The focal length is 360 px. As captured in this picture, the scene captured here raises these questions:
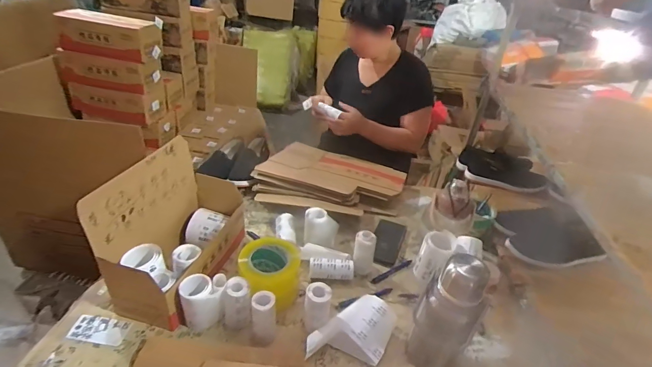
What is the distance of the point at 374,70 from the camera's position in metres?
1.420

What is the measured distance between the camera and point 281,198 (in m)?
1.065

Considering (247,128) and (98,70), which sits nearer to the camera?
(98,70)

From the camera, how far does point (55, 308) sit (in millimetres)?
1034

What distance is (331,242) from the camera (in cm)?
94.0

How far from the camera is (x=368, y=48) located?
1335 mm

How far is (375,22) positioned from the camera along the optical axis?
1.267m

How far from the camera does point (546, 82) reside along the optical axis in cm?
239.5

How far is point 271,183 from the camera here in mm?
1102

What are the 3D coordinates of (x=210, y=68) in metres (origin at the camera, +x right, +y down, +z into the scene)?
(-0.556, -0.554, 1.745)

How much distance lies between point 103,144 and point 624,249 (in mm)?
1261

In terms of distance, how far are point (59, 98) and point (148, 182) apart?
1.087 meters

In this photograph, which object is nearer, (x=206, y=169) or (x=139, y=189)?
(x=139, y=189)

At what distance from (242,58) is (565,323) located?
5.651ft

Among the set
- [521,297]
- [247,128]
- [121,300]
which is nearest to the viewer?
[121,300]

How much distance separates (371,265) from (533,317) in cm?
37.7

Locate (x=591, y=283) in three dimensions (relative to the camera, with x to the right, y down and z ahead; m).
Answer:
(0.638, 0.240, 0.874)

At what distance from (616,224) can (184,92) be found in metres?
1.558

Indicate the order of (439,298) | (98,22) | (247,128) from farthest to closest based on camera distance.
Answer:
(247,128), (98,22), (439,298)

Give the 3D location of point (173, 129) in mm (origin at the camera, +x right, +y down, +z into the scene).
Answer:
(-642, -227, 1525)

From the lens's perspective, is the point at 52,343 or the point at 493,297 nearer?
the point at 52,343

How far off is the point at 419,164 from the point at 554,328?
188.2 centimetres

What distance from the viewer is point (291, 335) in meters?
0.720
